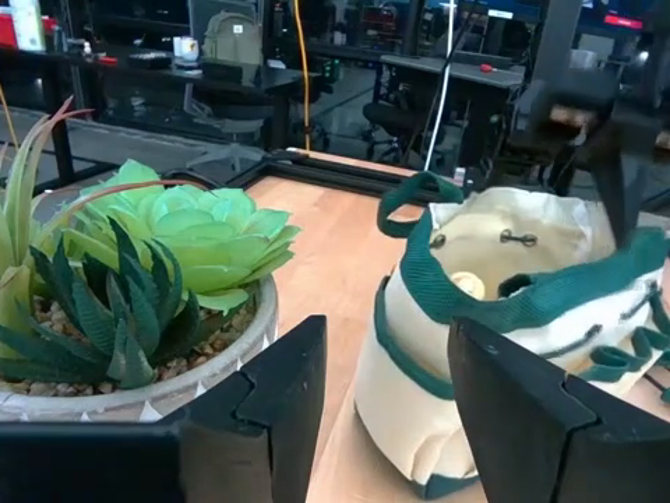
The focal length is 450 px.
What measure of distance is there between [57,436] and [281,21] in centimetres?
344.7

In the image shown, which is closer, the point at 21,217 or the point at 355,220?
the point at 21,217

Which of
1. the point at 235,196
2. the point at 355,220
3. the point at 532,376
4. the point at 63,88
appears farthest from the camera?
the point at 63,88

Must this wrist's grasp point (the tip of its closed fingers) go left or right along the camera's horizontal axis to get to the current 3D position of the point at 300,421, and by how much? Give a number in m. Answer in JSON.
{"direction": "left", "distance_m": 0.018}

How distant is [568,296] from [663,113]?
16.7cm

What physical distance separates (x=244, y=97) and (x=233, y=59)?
0.57m

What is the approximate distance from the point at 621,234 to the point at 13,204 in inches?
12.19

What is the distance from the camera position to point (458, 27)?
1.10 metres

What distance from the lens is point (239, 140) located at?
10.506 feet

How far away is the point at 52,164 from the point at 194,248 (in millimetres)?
3261

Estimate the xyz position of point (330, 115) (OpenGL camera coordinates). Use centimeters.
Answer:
(-3.7, 103.3, -344.0)

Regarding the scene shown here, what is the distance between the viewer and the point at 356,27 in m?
2.98

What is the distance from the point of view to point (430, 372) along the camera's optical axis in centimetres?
21.8

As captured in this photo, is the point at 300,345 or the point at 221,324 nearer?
the point at 300,345

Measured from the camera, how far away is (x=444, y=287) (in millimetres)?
206

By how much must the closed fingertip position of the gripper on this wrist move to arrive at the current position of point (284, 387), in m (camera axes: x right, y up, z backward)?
(-0.020, -0.001, 0.039)

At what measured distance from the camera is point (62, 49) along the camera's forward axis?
7.316ft

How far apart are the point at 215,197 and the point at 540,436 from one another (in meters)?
0.18

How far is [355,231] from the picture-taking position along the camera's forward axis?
0.57 meters

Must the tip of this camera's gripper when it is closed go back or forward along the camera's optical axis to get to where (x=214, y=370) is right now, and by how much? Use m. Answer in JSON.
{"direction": "forward", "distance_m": 0.046}

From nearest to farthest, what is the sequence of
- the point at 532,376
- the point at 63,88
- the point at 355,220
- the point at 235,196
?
the point at 532,376, the point at 235,196, the point at 355,220, the point at 63,88

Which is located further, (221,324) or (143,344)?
(221,324)

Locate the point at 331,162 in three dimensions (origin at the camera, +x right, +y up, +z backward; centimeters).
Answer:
(-0.6, 15.0, -76.8)

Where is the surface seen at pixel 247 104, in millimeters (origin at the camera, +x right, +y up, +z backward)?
(-511, 863, -2662)

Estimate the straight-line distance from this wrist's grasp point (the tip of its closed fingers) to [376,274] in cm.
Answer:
37.5

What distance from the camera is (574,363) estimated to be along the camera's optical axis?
0.665ft

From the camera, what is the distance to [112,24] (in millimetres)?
2872
